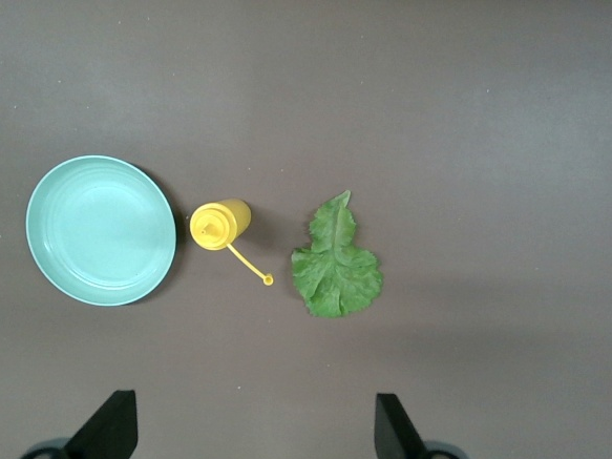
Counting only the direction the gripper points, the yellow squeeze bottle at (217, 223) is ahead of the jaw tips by 240 millimeters.
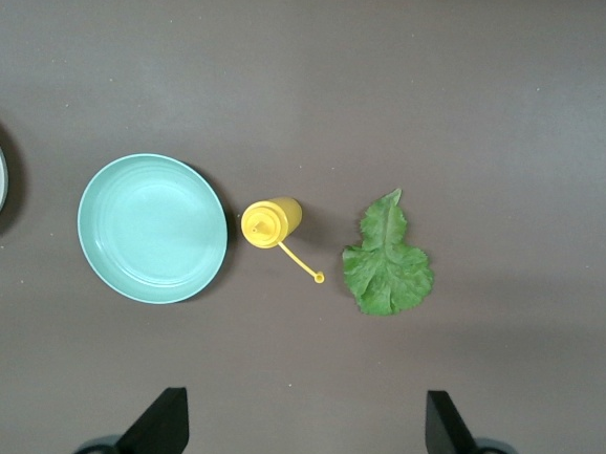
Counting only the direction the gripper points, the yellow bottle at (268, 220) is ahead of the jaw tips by 240 millimeters.
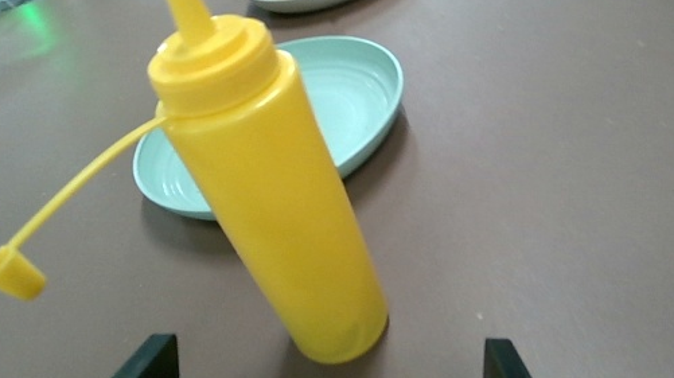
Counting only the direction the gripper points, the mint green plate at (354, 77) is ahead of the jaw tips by 252 millimeters.
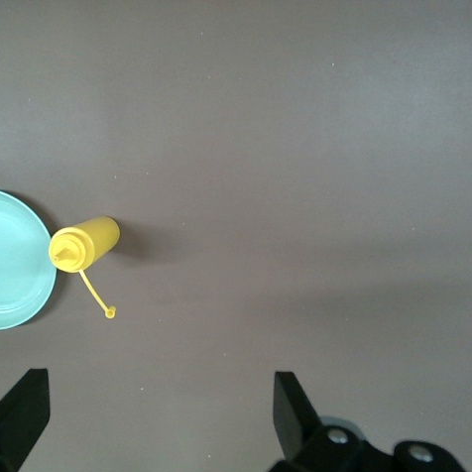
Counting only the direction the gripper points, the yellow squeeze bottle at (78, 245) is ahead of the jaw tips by 222 millimeters.
